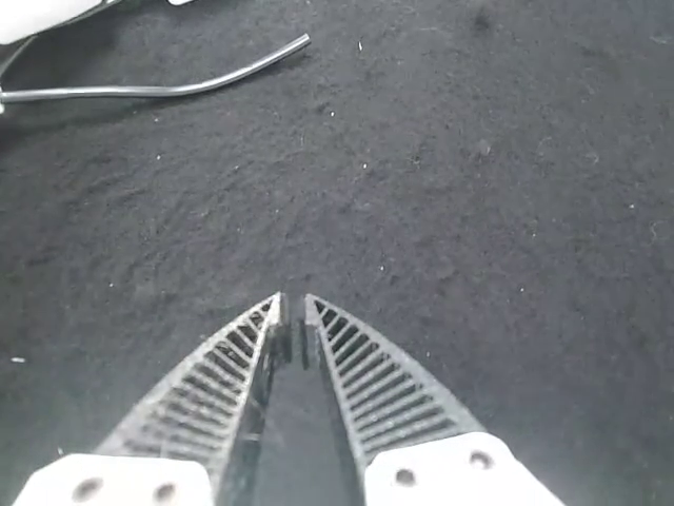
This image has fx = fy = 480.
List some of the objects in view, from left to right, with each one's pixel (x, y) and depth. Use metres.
1. white plastic object: [73, 480]; 0.074 m
2. white plastic object: [474, 468]; 0.077 m

